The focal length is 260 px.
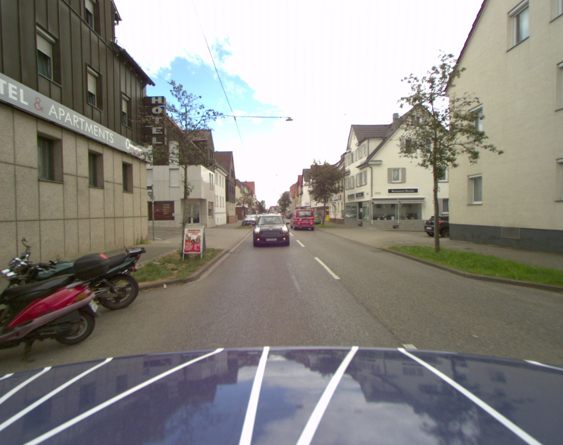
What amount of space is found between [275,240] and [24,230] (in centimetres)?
856

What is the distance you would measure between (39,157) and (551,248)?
16509 mm

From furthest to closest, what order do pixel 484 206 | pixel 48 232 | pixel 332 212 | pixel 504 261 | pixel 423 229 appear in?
pixel 332 212 > pixel 423 229 > pixel 484 206 > pixel 504 261 > pixel 48 232

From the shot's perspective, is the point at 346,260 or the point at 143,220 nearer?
the point at 346,260

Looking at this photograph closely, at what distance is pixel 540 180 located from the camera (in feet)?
30.8

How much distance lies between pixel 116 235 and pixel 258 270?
680cm

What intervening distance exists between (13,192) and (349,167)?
2942 cm

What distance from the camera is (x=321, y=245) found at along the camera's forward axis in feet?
42.2

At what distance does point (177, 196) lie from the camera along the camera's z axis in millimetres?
24270

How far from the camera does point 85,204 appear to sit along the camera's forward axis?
28.5ft

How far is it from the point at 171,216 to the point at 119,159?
579 inches

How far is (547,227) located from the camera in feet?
30.3

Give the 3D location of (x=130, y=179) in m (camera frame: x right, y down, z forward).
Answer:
(-7.05, -2.01, 11.72)

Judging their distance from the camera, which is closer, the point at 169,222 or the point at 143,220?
the point at 143,220

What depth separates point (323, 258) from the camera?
30.3 feet

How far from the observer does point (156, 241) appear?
51.2 feet

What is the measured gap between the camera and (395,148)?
24.9 m

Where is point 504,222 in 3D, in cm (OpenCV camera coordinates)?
(875, 0, 1084)

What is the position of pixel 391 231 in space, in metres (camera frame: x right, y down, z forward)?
(8.10, 0.63, 19.93)

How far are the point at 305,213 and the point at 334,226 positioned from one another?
16.0ft

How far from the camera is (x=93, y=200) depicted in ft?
29.8

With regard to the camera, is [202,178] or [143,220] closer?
[143,220]

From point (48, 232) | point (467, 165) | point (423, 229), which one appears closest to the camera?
point (48, 232)
